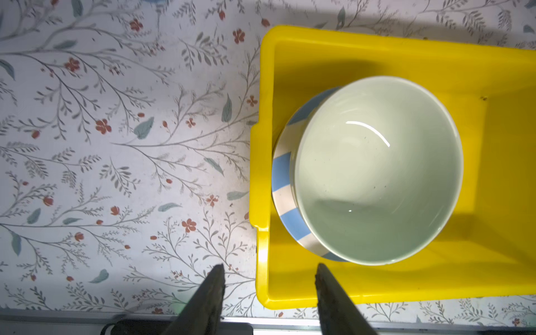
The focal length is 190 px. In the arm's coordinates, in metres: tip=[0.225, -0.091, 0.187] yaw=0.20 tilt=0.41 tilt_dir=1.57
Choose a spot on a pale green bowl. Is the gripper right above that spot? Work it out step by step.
Pale green bowl: pixel (378, 157)
Spot straight below the gripper: (258, 220)
Offset right in the picture: about 0.140 m
Offset up in the picture: about 0.053 m
Picture right, in the arm's axes = (cos(yaw), sin(yaw)) = (cos(0.20), sin(0.20)) = (0.980, 0.199)
Picture up, in the arm's axes = (-sin(yaw), cos(yaw)) = (-0.199, 0.980)
Move = offset right * picture right + offset up * picture up = 0.140 * (0.980, 0.199) + 0.053 * (-0.199, 0.980) = (0.127, 0.080) m
New position = tip + move = (0.225, -0.091) + (0.127, 0.080) = (0.352, -0.011) m
Length of the move = sqrt(0.127^2 + 0.080^2) = 0.150 m
Lined up (within 0.02 m)? 0.150 >= 0.02, so no
